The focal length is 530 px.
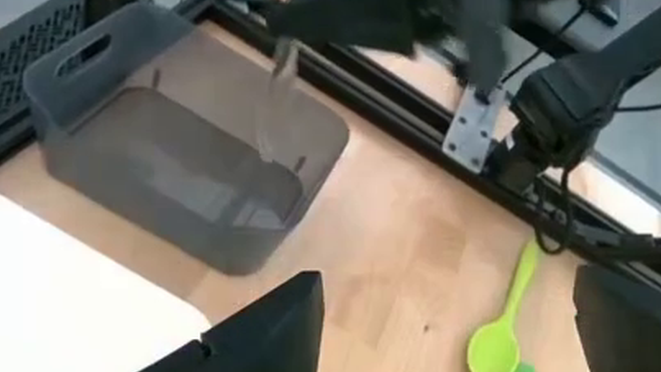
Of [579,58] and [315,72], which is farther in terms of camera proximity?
[315,72]

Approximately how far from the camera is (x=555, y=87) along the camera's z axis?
48.2cm

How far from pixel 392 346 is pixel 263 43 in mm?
334

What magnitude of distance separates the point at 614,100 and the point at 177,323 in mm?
417

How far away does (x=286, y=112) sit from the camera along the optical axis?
0.452 meters

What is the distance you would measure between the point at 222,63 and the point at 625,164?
2.463 metres

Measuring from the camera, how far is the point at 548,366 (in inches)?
18.09

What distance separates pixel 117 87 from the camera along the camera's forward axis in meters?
0.465

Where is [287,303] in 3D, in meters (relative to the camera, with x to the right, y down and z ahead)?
(-0.007, 0.020, 0.089)

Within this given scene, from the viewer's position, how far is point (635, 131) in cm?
263.0

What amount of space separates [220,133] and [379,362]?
0.239 meters

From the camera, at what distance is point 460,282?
0.482 meters

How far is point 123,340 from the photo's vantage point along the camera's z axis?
10.94 inches

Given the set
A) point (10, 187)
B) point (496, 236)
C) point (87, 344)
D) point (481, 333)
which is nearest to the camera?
point (87, 344)

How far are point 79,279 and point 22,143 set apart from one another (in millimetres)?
172

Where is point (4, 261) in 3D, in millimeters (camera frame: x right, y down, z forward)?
(-161, 38, 283)

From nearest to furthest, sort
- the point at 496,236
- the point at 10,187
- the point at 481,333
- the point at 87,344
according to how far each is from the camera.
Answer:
the point at 87,344 → the point at 10,187 → the point at 481,333 → the point at 496,236

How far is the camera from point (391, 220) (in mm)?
497

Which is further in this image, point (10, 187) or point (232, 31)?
point (232, 31)

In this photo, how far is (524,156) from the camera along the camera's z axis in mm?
531

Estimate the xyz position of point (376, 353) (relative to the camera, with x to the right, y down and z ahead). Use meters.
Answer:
(0.037, 0.130, 0.410)

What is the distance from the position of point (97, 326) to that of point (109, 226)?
5.28 inches

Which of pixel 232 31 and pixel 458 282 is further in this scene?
pixel 232 31
